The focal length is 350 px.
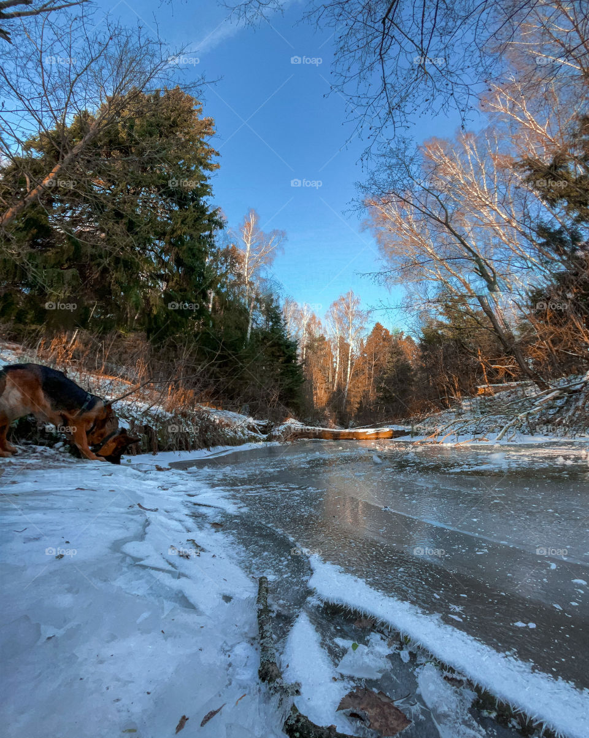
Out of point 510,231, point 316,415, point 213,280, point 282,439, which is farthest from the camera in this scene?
point 316,415

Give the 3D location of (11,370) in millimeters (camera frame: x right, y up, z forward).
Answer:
(-3152, -17, 3957)

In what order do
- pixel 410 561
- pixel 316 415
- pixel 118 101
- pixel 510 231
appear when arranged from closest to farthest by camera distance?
pixel 410 561, pixel 118 101, pixel 510 231, pixel 316 415

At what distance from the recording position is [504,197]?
9.22 meters

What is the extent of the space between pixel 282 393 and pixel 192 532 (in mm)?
16824

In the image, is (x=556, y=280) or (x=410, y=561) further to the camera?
(x=556, y=280)

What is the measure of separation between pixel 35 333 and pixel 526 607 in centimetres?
1113

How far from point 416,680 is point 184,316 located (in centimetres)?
1239

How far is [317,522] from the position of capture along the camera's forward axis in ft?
7.98

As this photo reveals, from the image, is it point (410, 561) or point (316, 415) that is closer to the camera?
point (410, 561)

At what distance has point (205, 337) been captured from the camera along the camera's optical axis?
1312 cm

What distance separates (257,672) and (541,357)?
28.8 ft

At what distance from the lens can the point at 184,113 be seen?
1093 centimetres

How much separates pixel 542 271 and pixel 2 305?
13.0 meters

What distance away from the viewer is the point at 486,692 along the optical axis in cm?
91

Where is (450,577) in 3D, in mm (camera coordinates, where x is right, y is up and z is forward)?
(673, -898, 1528)

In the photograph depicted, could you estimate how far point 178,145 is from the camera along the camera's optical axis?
7.06m

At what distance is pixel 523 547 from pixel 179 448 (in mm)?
6618

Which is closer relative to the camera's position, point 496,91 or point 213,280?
point 496,91

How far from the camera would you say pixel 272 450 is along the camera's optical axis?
333 inches

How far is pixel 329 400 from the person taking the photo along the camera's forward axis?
31.3 metres

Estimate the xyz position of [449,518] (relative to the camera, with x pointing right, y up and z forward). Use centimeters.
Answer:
(103, -100, 236)

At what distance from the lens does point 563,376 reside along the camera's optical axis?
7211 mm
